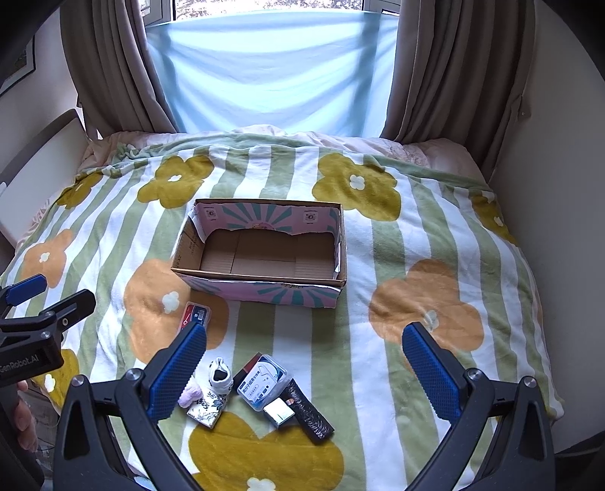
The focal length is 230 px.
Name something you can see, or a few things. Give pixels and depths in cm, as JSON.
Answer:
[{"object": "bed", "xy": [416, 234], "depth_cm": 50.1}]

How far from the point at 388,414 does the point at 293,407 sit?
0.541 feet

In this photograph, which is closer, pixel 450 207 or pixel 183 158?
pixel 450 207

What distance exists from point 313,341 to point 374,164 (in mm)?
548

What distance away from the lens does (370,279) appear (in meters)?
0.480

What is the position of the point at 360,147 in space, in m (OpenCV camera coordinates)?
(0.199, -0.385, 0.721)

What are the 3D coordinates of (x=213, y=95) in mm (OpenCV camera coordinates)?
(-422, -768, 835)

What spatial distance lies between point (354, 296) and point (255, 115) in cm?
95.6

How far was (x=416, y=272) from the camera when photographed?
0.478 meters

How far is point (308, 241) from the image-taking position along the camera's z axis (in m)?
0.516

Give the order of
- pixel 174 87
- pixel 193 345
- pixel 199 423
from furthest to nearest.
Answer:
pixel 174 87, pixel 199 423, pixel 193 345

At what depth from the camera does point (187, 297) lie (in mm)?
449

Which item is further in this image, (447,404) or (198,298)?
(198,298)

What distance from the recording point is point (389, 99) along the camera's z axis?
693mm

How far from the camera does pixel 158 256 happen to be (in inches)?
19.38

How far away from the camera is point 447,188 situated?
654 mm

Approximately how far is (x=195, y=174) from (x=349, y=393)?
72.1 centimetres

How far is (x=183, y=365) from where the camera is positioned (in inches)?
3.39
